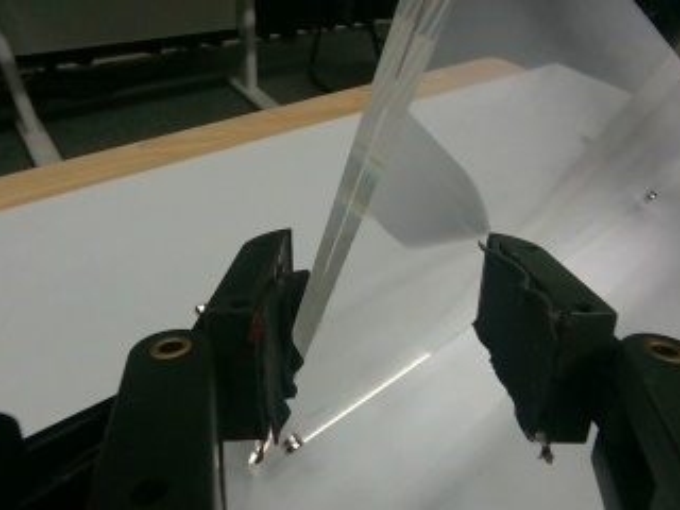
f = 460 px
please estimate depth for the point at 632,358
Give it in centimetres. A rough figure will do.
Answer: 7 centimetres
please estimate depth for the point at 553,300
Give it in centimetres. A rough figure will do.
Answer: 8 centimetres
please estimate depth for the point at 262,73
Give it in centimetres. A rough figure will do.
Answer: 201 centimetres
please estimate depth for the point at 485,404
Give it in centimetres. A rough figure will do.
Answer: 20 centimetres
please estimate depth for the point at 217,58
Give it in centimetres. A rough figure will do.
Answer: 210 centimetres
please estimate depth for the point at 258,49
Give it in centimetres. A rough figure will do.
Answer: 221 centimetres
